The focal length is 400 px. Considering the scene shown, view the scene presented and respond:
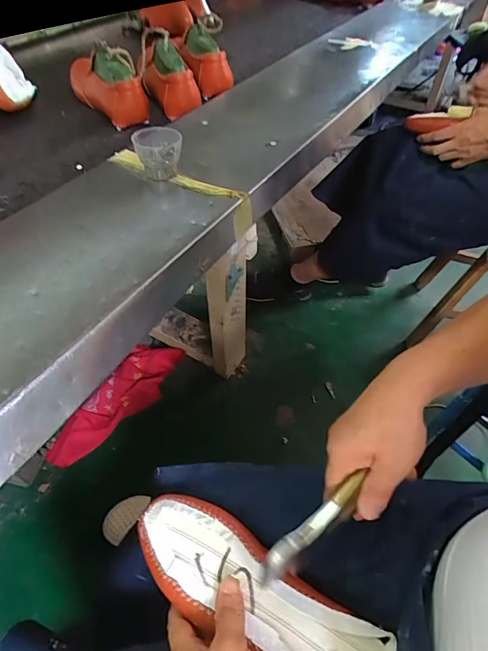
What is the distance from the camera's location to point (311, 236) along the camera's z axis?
139.5cm

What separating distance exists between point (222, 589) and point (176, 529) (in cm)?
7.8

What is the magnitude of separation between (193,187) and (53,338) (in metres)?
0.28

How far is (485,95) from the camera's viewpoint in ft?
2.88

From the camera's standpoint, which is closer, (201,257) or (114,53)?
(201,257)

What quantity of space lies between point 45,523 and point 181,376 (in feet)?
1.52

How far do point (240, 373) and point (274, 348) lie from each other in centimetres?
13.4

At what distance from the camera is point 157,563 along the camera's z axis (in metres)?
0.38

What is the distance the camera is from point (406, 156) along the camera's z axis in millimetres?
914

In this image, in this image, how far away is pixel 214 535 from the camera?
390 mm

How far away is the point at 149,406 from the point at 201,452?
0.18m

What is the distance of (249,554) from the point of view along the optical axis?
1.237ft

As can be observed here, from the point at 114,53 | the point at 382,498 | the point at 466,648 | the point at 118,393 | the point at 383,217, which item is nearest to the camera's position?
the point at 466,648

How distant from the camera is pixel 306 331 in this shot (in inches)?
50.11

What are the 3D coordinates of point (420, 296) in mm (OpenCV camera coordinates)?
(593, -98, 1343)

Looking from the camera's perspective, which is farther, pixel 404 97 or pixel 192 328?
pixel 404 97

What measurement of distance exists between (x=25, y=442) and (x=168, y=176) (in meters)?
0.37

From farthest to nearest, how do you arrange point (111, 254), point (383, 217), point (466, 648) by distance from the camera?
point (383, 217)
point (111, 254)
point (466, 648)

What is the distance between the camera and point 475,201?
843 millimetres

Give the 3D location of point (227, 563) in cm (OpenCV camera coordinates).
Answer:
(-1.6, 22.0, 37.1)

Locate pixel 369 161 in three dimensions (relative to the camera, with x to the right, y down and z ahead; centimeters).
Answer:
(33.0, -43.1, 105.5)

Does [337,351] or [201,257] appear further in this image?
[337,351]

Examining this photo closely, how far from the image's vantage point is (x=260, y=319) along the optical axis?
1.29 m
